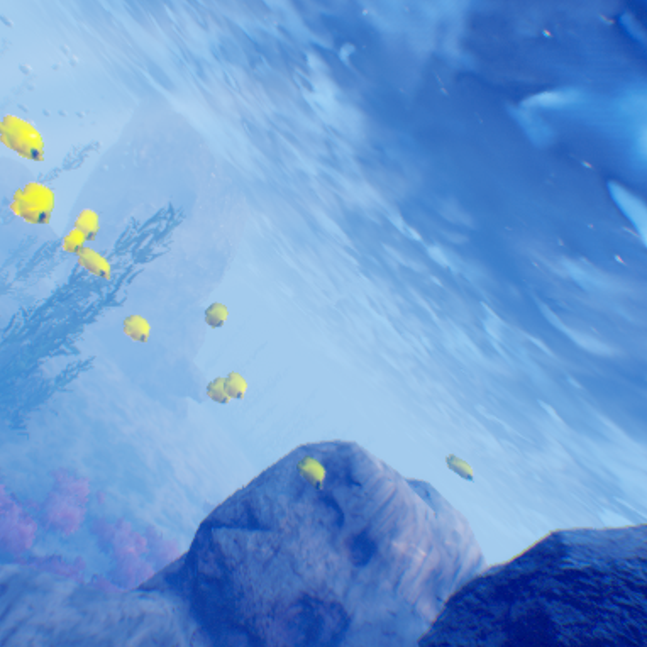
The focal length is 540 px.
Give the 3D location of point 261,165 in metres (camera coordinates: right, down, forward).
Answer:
(-3.09, -7.79, 25.74)

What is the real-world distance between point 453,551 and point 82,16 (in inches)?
1373

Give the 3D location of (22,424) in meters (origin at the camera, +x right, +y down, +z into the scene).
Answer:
(-9.98, 3.33, 17.14)

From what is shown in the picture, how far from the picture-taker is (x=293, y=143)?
66.0ft

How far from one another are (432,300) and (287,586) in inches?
603

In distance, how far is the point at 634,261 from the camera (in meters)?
11.4

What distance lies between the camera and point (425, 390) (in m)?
37.6

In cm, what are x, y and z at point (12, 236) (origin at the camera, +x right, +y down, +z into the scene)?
(-1658, -463, 2662)

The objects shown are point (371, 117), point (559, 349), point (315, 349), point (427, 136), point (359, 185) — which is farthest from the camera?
point (315, 349)

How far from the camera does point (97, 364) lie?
87.1 feet

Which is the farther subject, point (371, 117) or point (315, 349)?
point (315, 349)

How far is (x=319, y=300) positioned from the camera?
43.0 meters

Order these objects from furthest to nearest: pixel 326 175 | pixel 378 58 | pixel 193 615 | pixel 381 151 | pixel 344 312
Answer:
pixel 344 312 > pixel 326 175 > pixel 381 151 > pixel 378 58 > pixel 193 615

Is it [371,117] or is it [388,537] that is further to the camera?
[371,117]

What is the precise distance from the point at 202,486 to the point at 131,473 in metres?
6.69

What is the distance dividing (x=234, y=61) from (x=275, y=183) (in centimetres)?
863

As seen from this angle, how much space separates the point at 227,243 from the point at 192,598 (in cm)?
2787

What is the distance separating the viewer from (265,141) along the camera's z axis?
73.9 feet

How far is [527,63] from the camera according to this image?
30.1 feet

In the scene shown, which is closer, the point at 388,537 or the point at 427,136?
the point at 388,537

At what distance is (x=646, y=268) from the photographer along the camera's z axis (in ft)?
37.1

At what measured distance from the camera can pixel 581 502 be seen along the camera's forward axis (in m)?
29.0

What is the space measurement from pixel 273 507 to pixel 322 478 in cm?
101
